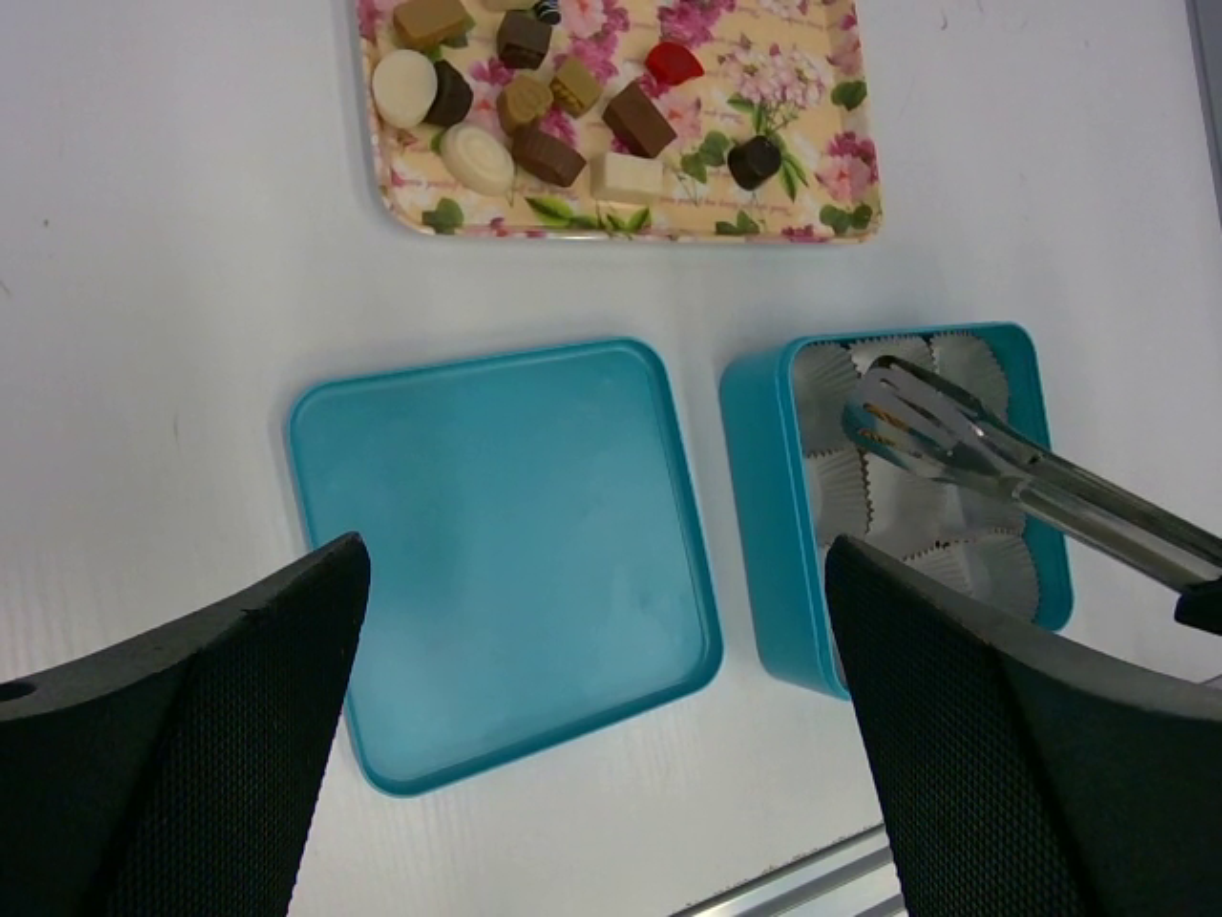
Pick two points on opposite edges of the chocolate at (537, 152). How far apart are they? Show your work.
True size ≈ 3.5 cm
Edge pixels: (514, 138), (578, 176)
Size in pixels = √((578 - 514)² + (176 - 138)²) = 74 px
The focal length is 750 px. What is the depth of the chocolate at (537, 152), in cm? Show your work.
Depth = focal length × true size / size in pixels = 750 × 3.5 / 74 = 35.5 cm
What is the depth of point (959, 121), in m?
0.506
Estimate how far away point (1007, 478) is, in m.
0.325
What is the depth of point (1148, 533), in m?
0.309
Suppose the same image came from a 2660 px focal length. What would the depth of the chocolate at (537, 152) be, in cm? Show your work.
Depth = focal length × true size / size in pixels = 2660 × 3.5 / 74 = 125.8 cm
